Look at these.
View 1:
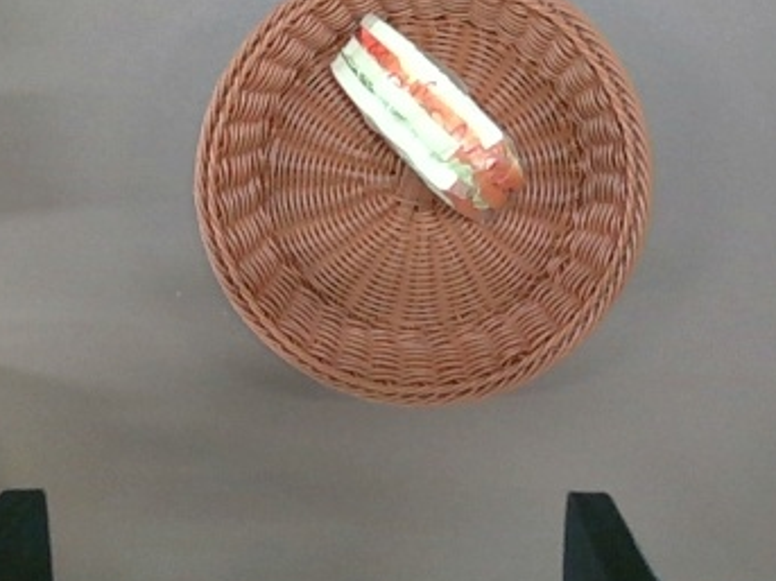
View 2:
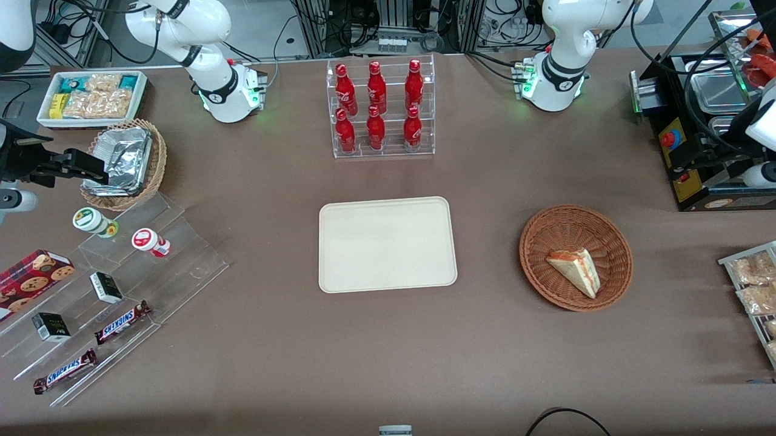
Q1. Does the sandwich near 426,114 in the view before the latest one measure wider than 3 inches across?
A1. no

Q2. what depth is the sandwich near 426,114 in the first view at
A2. 20.1 inches

